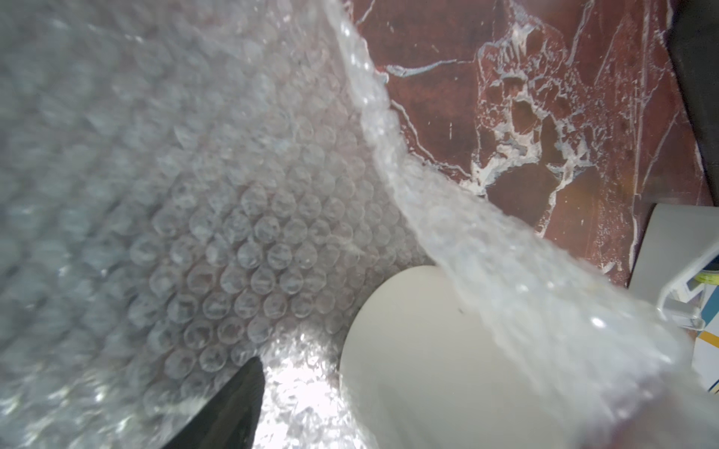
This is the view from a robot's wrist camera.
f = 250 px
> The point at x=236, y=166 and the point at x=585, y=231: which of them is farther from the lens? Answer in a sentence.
For the point at x=236, y=166 versus the point at x=585, y=231, the deeper object is the point at x=585, y=231.
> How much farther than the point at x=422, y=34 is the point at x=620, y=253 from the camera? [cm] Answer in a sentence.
From the viewpoint, the point at x=620, y=253 is farther than the point at x=422, y=34 by approximately 12.5 centimetres.
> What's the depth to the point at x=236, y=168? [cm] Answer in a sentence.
From the viewpoint of this photo, the point at x=236, y=168 is 9.4 centimetres away.
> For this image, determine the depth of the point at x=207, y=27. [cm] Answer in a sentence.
The estimated depth of the point at x=207, y=27 from the camera is 8.6 centimetres.
